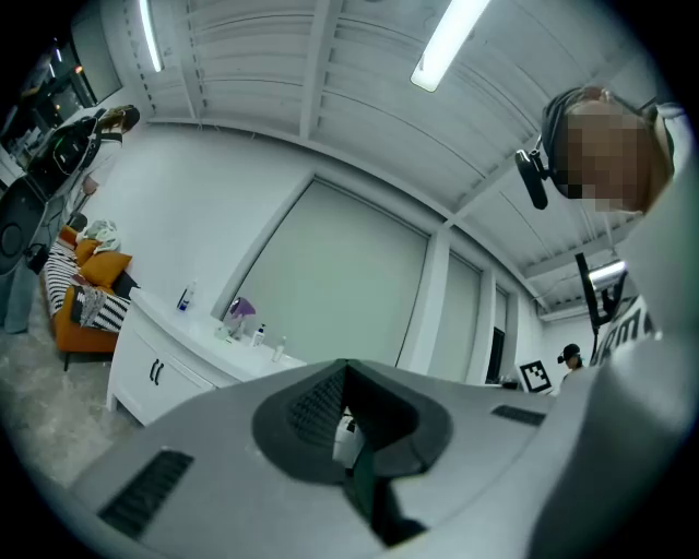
Input: Give me the depth of the point at x=486, y=365. (Unit: cm) Digits only.
Output: 140
Input: what is distance of the point at x=469, y=165 to the camera
(Unit: cm) Digits only.
Output: 121
Input: Give the depth of the point at x=249, y=210 relative to the camera. (Unit: cm) Digits only.
Output: 123
Input: Along the viewing direction, how far away is the point at x=259, y=232, in cm? Digits only.
Output: 121
Input: how far away is the point at x=346, y=294 from the camera in this shot
(Unit: cm) Digits only.
Output: 142
Input: 89 cm — is the point at x=235, y=293 closer than that to the camera? (yes/no)
Output: No
